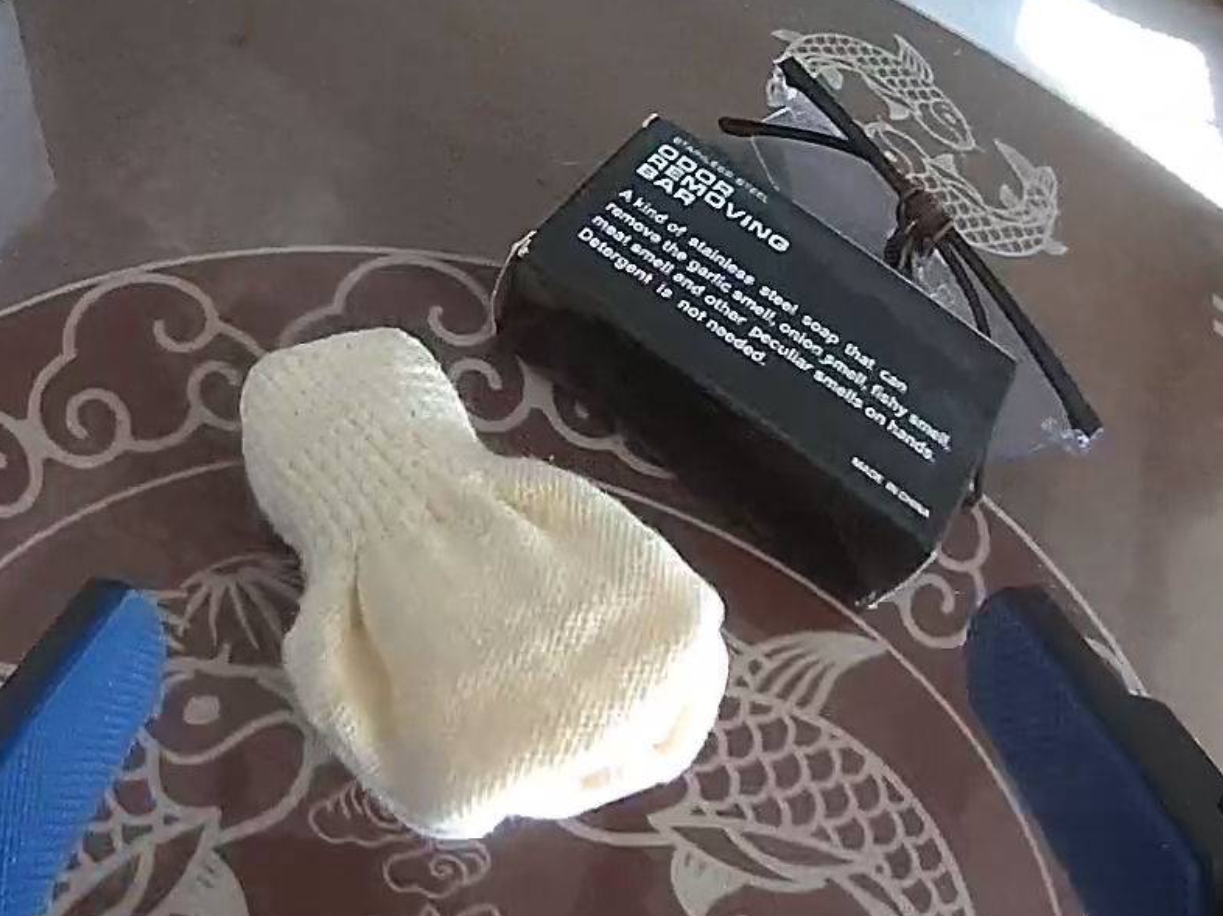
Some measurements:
Give me a length estimate for the black box at (763, 350). Give it in meters. Digits only. -> 0.100
What's the minimum gripper opening that fits around the black box at (763, 350) in meters? Digits only. -> 0.062
Find the real distance, not the image one, between the cream knitted cloth at (495, 639) and the black box at (763, 350). Give it in meters. Digits only. -> 0.082
